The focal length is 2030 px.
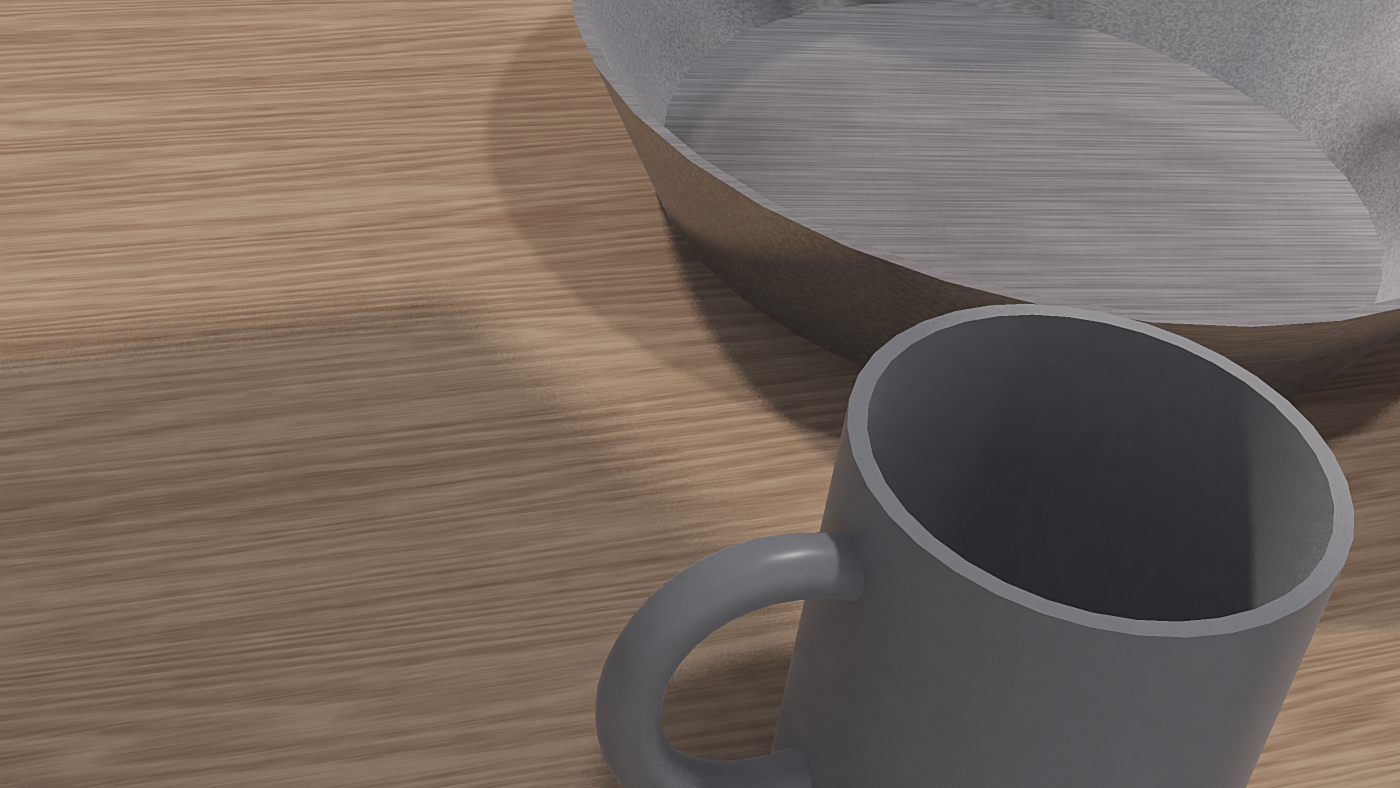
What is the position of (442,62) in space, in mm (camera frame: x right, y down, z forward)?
(-68, -88, 537)

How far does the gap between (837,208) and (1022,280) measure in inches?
1.93

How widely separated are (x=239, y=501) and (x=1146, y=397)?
6.86 inches

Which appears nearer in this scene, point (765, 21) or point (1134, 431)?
point (1134, 431)

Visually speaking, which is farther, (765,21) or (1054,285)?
(765,21)

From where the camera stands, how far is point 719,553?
29.3cm

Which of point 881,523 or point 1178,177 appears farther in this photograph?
point 1178,177

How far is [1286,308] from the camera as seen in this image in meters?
0.489

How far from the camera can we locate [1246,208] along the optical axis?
524 mm

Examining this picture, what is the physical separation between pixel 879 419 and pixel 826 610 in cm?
3.3

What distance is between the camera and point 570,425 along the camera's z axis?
425 mm

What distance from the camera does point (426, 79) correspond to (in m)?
0.529

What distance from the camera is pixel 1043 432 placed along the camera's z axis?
0.346 metres

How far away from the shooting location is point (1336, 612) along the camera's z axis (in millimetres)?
410

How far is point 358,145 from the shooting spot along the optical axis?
19.67 inches

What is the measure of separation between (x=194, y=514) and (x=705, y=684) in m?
0.104

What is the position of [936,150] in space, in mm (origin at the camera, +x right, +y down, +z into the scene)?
(61, -63, 526)
